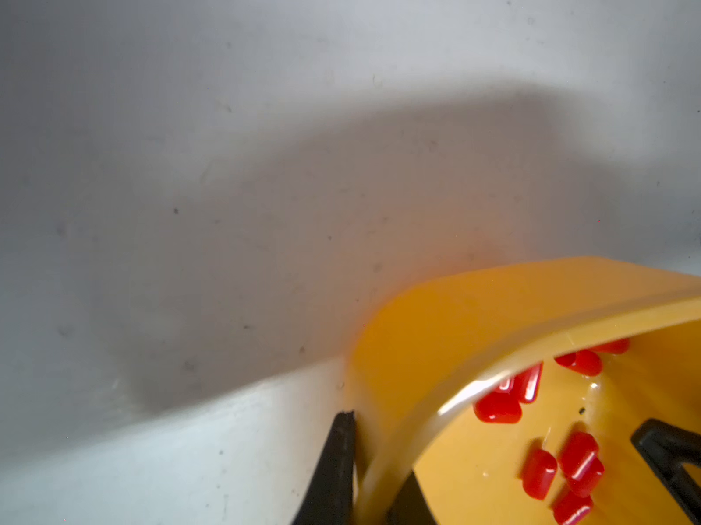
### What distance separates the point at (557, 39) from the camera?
Roughly 123 millimeters.

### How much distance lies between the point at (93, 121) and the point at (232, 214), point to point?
Roughly 35 millimeters.

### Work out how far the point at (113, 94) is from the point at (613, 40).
Roughly 209 millimeters.

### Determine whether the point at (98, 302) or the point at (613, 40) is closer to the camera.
The point at (98, 302).

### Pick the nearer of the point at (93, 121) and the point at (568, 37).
The point at (93, 121).

